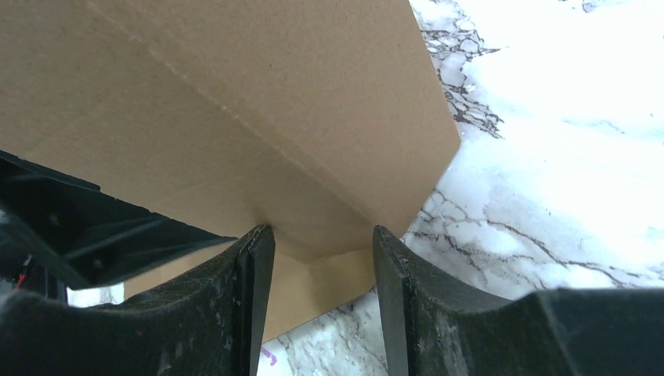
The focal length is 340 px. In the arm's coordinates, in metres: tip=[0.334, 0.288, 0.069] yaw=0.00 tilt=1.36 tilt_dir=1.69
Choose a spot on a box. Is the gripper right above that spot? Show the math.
Box: at (245, 113)
Going straight down, the gripper lands at: (322, 233)
Gap right in the picture ≈ 0.021 m, ignoring height (the point only appears left of the landing spot because of the viewpoint)
Gap up in the picture ≈ 0.008 m
Picture right, in the arm's axes = (cos(yaw), sin(yaw)) = (cos(0.00), sin(0.00)) = (1.000, 0.000)
Picture up, in the arm's axes = (-sin(yaw), cos(yaw)) = (0.000, 1.000)
Move = gap right · picture right + gap up · picture up = 0.021 · (1.000, 0.000) + 0.008 · (0.000, 1.000) = (0.021, 0.008) m
Goal = tip + move = (0.334, 0.288) + (0.021, 0.008) = (0.355, 0.296) m
Distance to move = √(0.021² + 0.008²) = 0.022 m
Lined up (within 0.02 m)? 0.022 ≥ 0.02, so no
